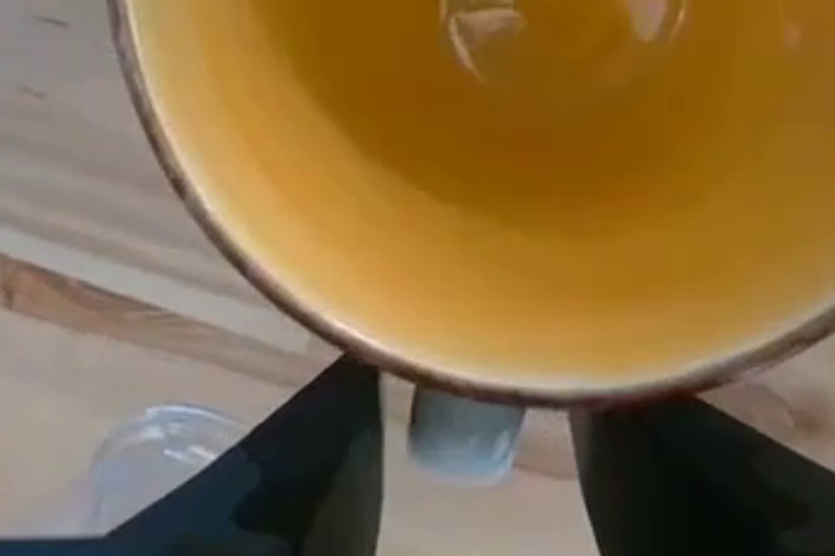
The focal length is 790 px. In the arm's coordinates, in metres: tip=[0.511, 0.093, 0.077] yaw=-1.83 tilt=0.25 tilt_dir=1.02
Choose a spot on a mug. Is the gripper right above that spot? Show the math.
Mug: at (594, 68)
Where the gripper would land: (535, 229)
Offset right in the image ≈ 0.011 m
Offset up in the image ≈ 0.038 m
Image right, in the arm's axes = (cos(yaw), sin(yaw)) = (cos(-1.83), sin(-1.83)) = (-0.256, -0.967)
Image up, in the arm's axes = (-sin(yaw), cos(yaw)) = (0.967, -0.256)
Move = offset right * image right + offset up * image up = 0.011 * (-0.256, -0.967) + 0.038 * (0.967, -0.256) = (0.034, -0.020) m
New position = tip + move = (0.511, 0.093) + (0.034, -0.020) = (0.545, 0.073) m
Length of the move = sqrt(0.034^2 + (-0.020)^2) = 0.039 m
Lined up (within 0.02 m)? 0.039 >= 0.02, so no
